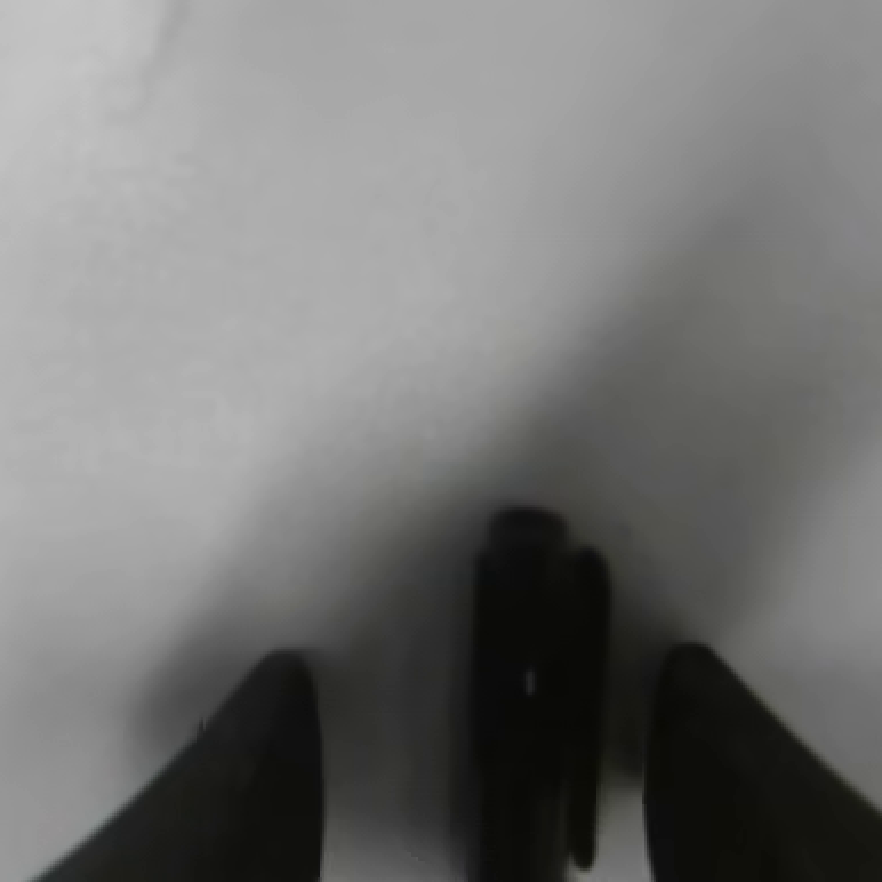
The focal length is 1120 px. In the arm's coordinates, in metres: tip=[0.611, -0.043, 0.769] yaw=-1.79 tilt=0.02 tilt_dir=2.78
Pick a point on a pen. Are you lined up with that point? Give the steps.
Pen: pixel (524, 775)
Where the gripper would land: (489, 742)
Error right in the picture: about 0.003 m
Error up in the picture: about 0.001 m
Picture right, in the arm's axes = (cos(yaw), sin(yaw)) = (cos(-1.79), sin(-1.79)) = (-0.217, -0.976)
Picture up, in the arm's axes = (-sin(yaw), cos(yaw)) = (0.976, -0.217)
Move = error right * picture right + error up * picture up = 0.003 * (-0.217, -0.976) + 0.001 * (0.976, -0.217) = (0.000, -0.003) m
New position = tip + move = (0.611, -0.043) + (0.000, -0.003) = (0.611, -0.046) m
Distance to move = sqrt(0.000^2 + (-0.003)^2) = 0.003 m
Lined up (within 0.02 m)? 0.003 < 0.02, so yes
